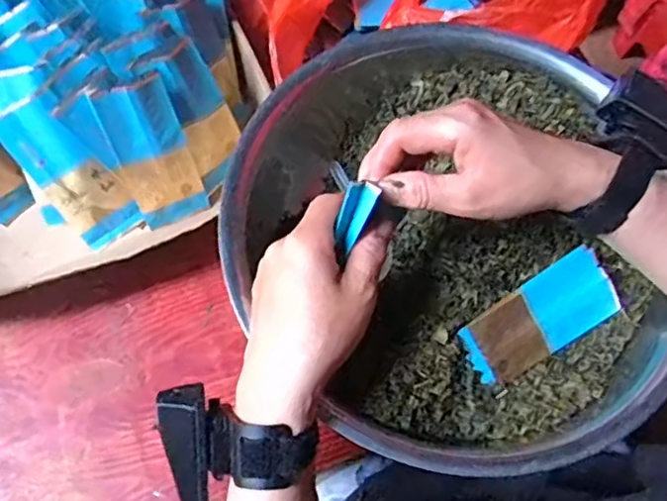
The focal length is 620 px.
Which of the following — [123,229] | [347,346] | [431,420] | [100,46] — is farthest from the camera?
[123,229]

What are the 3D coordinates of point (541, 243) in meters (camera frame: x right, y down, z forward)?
(0.159, -0.006, 0.471)

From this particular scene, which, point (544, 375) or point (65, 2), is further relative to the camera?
point (65, 2)

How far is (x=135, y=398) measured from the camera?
1.566 feet

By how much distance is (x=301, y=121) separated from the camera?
0.60m

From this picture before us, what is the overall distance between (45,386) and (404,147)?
0.33 meters

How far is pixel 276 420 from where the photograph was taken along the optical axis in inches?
13.48

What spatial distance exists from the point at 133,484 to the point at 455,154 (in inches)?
12.97

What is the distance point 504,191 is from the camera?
360 mm

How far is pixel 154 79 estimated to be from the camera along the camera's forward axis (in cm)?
45.2

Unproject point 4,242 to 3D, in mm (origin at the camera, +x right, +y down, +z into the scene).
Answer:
(-276, -7, 519)

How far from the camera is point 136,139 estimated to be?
18.54 inches

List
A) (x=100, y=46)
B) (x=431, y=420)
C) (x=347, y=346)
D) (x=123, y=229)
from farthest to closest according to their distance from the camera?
(x=123, y=229), (x=100, y=46), (x=431, y=420), (x=347, y=346)

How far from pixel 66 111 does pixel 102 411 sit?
0.745 feet

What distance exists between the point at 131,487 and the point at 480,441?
255 millimetres

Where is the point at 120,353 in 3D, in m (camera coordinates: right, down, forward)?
(-0.169, 0.082, 0.489)

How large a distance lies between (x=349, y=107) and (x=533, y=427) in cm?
31.5

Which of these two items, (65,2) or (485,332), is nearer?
(485,332)

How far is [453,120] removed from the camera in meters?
0.36

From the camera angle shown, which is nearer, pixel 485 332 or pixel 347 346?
pixel 347 346

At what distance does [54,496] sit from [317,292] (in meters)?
0.27

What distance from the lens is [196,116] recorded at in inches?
19.52

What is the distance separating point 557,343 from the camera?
0.45 m
